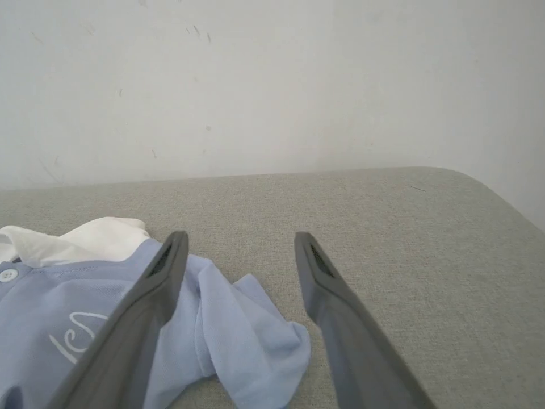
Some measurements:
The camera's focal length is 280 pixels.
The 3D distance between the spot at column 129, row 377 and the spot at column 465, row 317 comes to 26.7 centimeters.
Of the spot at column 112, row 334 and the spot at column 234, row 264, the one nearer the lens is the spot at column 112, row 334.
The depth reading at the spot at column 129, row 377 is 6.0 centimeters.
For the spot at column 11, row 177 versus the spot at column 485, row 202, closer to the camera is the spot at column 485, row 202.
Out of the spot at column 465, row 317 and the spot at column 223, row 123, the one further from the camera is the spot at column 223, row 123.
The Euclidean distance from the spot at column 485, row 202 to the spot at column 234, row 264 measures 34.9 centimeters.
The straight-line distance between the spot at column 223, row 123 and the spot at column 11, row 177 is 53.2 centimeters.
